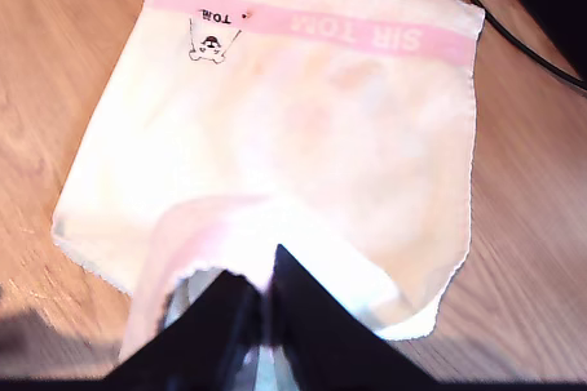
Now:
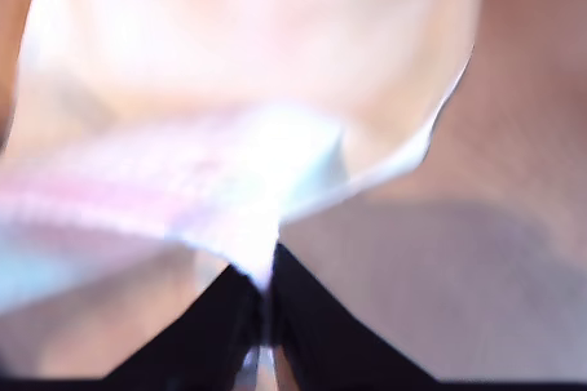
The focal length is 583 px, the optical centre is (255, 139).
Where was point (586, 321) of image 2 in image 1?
out of view
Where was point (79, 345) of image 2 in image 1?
out of view
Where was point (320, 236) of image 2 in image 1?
out of view
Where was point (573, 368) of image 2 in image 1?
out of view
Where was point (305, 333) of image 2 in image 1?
on the gripper
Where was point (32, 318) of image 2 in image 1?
out of view
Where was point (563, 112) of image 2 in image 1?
[556, 292]
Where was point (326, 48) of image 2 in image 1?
[334, 227]
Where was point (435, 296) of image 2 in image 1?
out of view
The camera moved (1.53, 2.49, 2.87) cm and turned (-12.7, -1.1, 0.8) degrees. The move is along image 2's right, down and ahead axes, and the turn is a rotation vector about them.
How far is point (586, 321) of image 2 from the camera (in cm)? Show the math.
Match in image 1: out of view, so can't triangulate
Depth ~ 32.0 cm
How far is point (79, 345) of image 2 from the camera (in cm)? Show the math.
Match in image 1: out of view, so can't triangulate
Depth ~ 30.0 cm
